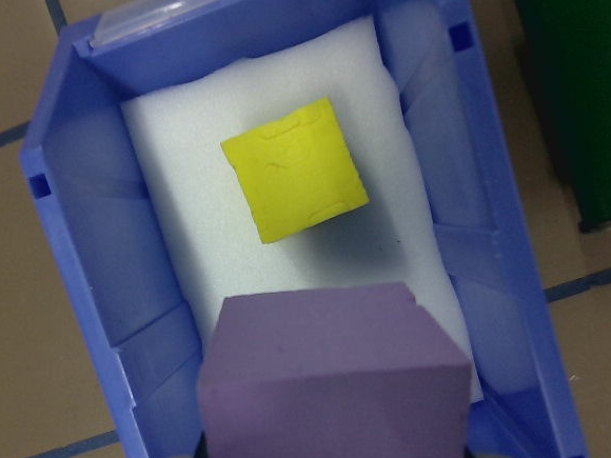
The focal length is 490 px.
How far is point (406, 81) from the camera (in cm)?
28.0
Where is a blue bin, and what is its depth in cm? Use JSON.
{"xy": [78, 159], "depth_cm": 24.8}
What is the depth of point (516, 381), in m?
0.242
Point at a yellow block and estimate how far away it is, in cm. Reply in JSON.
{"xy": [292, 162], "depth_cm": 25.4}
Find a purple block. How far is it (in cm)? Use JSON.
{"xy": [334, 389], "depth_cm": 9.6}
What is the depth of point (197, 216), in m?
0.322
